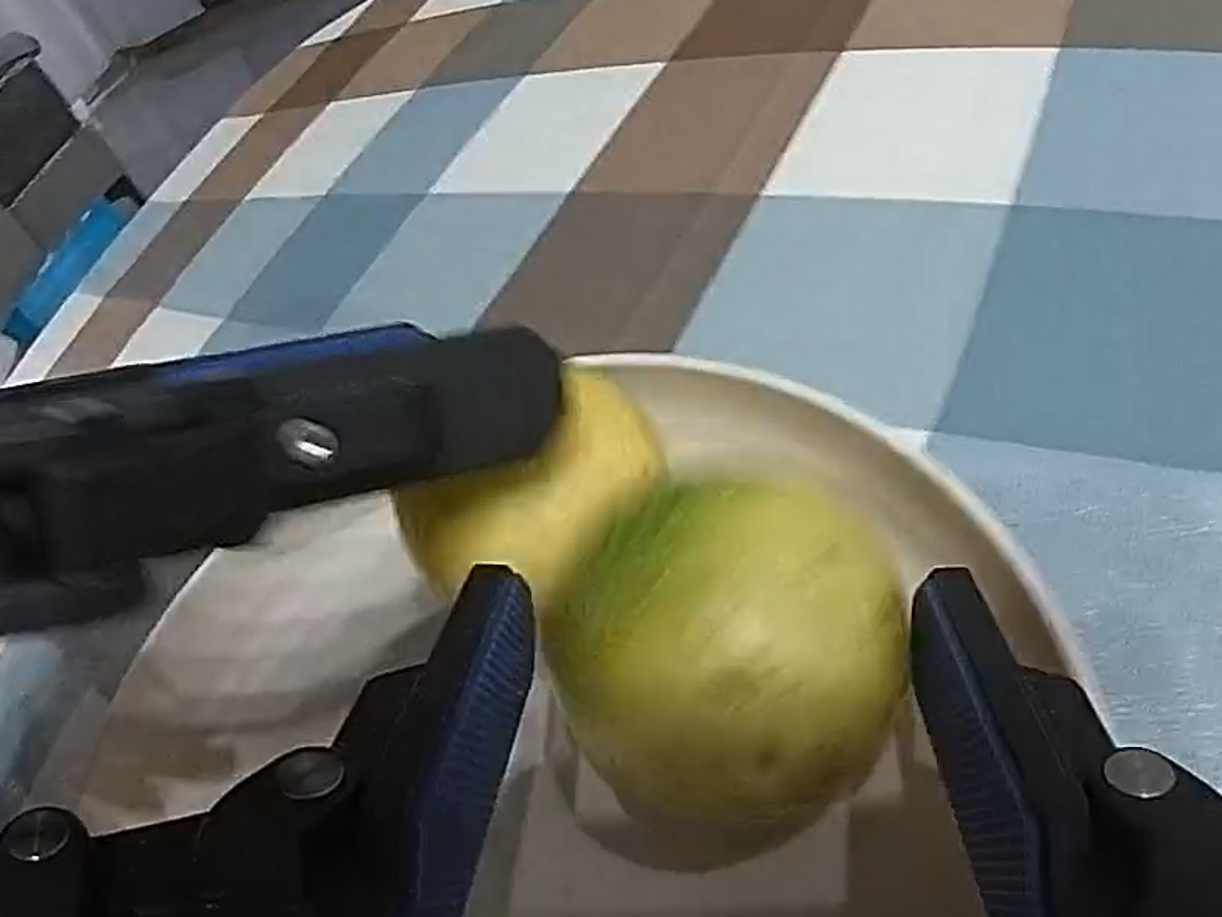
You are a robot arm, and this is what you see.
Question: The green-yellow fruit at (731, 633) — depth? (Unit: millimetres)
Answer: Approximately 103 millimetres.

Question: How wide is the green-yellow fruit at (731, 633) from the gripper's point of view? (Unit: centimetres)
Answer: It's about 4 centimetres across.

